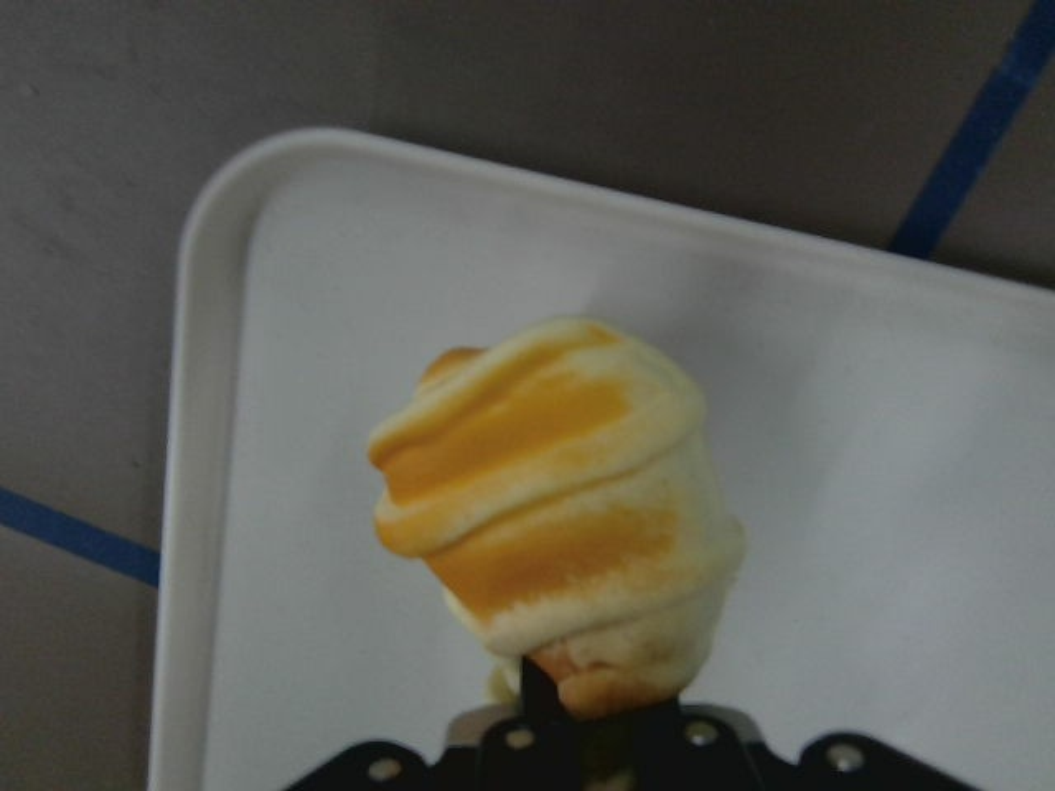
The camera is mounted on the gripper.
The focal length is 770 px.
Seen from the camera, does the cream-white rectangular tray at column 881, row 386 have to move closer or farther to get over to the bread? Closer
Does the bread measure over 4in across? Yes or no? No
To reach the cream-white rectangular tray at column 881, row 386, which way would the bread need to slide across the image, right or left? Right
